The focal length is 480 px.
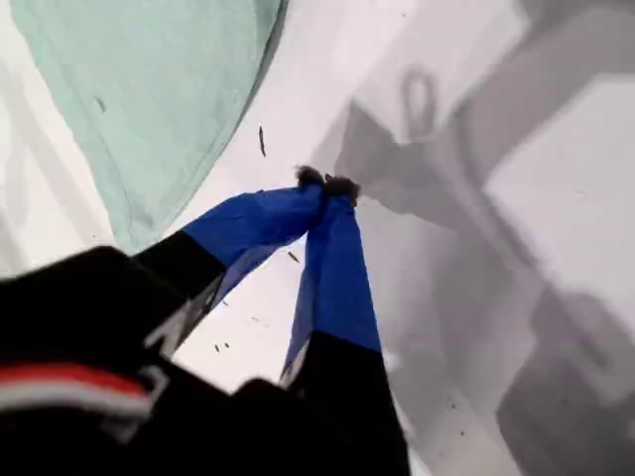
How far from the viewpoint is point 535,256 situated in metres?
0.152

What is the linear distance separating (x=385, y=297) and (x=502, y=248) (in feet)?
0.177

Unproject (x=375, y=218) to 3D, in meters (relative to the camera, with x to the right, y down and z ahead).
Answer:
(0.024, -0.008, 0.187)

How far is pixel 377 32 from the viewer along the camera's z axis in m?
0.164

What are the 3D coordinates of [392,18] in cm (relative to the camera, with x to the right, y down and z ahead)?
(2.5, -7.2, 16.0)

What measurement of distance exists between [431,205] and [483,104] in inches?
1.49

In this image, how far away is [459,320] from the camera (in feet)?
0.578

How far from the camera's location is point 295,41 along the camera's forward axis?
0.188 m

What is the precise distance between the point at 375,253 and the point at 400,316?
27 millimetres

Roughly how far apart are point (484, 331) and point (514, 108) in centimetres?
7.6

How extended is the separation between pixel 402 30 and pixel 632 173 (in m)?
0.080

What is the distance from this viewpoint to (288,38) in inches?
7.46

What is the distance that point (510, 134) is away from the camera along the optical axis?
0.146 meters

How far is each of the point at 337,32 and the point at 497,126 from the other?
67mm

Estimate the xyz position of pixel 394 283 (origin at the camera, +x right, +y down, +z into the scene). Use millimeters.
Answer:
(31, 18, 191)

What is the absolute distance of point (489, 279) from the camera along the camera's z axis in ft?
0.538

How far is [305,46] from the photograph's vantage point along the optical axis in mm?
185

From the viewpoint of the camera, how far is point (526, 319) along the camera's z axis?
160 millimetres
